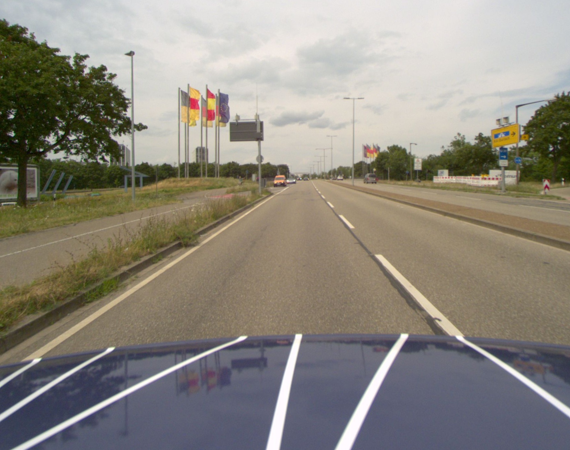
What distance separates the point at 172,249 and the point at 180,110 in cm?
6294

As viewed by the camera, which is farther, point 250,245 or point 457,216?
point 457,216

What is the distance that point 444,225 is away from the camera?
9.31 m

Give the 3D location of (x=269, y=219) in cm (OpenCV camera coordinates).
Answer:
(-55, -25, 1210)

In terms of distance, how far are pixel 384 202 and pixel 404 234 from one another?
29.0ft

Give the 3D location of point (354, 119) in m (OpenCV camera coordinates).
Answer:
(8.03, -12.12, 34.40)

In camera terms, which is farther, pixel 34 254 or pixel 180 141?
pixel 180 141

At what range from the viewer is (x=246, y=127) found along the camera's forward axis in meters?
23.5

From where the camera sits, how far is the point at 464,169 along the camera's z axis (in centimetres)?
6640

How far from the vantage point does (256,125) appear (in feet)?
76.8

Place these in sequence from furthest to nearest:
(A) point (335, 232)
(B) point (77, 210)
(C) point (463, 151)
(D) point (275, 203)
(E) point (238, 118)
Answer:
(C) point (463, 151)
(E) point (238, 118)
(D) point (275, 203)
(B) point (77, 210)
(A) point (335, 232)

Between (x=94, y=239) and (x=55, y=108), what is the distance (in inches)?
635

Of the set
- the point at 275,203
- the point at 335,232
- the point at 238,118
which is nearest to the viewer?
the point at 335,232

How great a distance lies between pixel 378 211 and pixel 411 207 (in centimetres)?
169

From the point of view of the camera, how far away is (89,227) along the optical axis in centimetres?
994

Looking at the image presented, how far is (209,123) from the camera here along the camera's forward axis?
67.3 meters

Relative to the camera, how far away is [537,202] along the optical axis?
16.5 metres

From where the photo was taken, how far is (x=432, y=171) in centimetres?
7491

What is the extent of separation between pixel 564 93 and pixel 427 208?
5256cm

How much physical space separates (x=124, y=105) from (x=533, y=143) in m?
53.5

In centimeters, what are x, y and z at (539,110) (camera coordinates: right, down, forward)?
(4151, -1858, 4685)

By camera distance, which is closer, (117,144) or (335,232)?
(335,232)

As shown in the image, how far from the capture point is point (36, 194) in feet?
181
